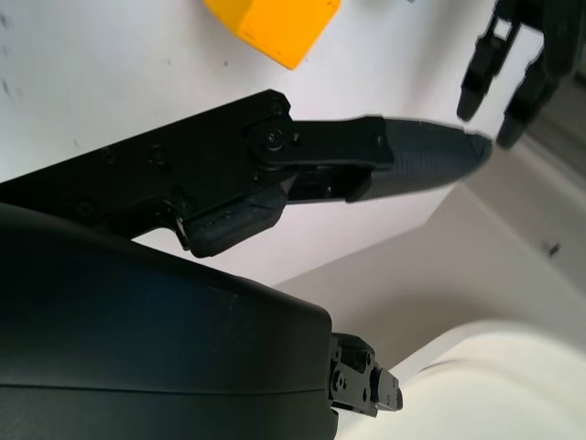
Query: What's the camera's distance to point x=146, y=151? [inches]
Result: 3.1 in or so.
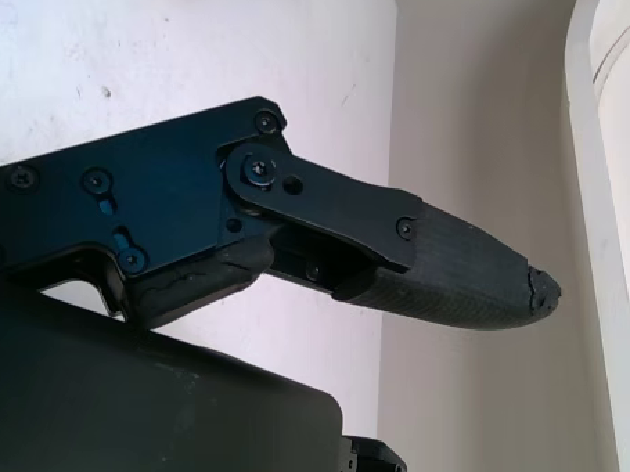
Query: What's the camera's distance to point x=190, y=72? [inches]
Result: 12.6 in or so.
